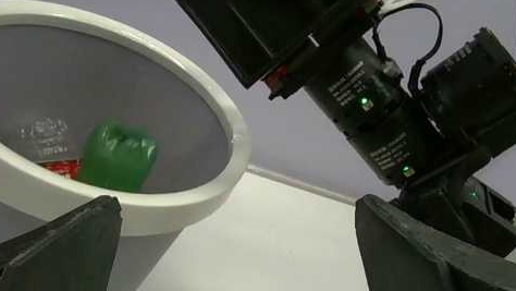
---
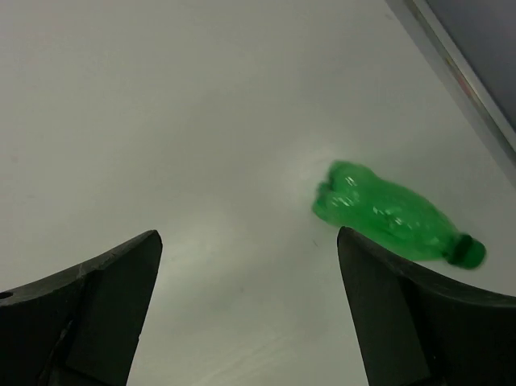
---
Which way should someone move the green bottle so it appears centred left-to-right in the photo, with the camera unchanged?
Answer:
left
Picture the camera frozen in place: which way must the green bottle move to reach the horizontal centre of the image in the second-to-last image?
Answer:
right
